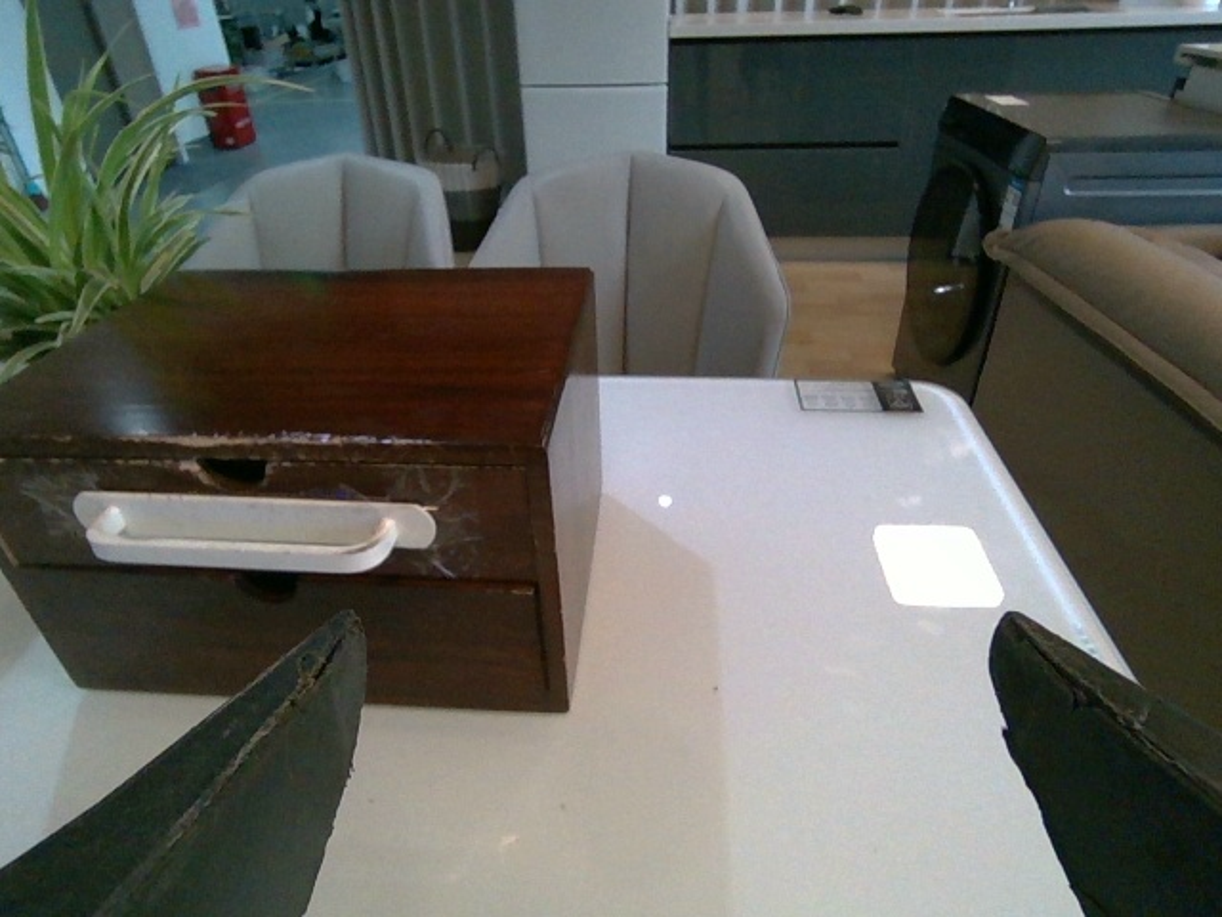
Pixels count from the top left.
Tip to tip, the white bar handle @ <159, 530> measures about 0.188 m.
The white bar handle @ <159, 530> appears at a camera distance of 0.413 m.
